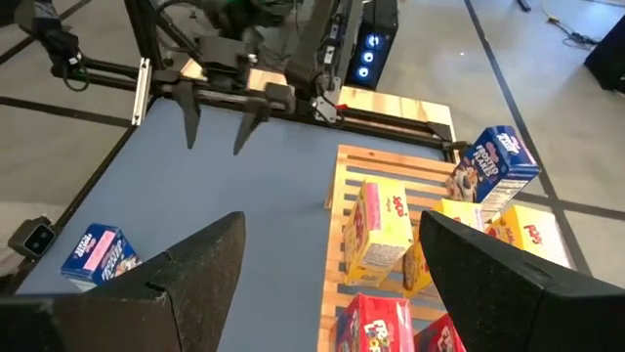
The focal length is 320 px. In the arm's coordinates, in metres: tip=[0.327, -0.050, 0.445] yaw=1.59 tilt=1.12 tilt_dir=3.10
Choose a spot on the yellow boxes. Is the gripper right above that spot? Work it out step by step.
Yellow boxes: at (385, 223)
Where the gripper would land: below the image
Offset right in the image ≈ 0.080 m
Offset up in the image ≈ 0.110 m
Image right, in the arm's axes = (cos(yaw), sin(yaw)) = (cos(1.59), sin(1.59)) = (-0.019, 1.000)
Image up, in the arm's axes = (-sin(yaw), cos(yaw)) = (-1.000, -0.019)
Move = offset right · image right + offset up · image up = 0.080 · (-0.019, 1.000) + 0.110 · (-1.000, -0.019) = (-0.112, 0.078) m
Goal = tip + move = (0.327, -0.050) + (-0.112, 0.078) = (0.215, 0.028) m
Distance to move = √((-0.112)² + 0.078²) = 0.136 m
Lined up (within 0.02 m)? 0.136 ≥ 0.02, so no
